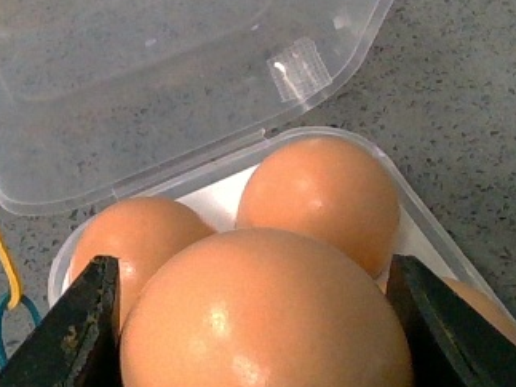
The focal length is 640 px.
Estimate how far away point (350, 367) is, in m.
0.075
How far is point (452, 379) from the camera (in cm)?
7.4
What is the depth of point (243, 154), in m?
0.188
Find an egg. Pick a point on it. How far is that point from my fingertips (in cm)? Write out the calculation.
Where the fingertips would meet: at (238, 278), depth ≈ 10.0 cm
Egg: at (267, 371), depth ≈ 7.3 cm
Forward = object depth - fingertip depth = 7.3 - 10.0 = -2.7 cm
Right of the fingertips ≈ 0.1 cm
Down from the fingertips ≈ 0.5 cm
Straight-line distance = √(forward² + right² + down²) = √((-2.7)² + 0.1² + 0.5²) = 2.7 cm
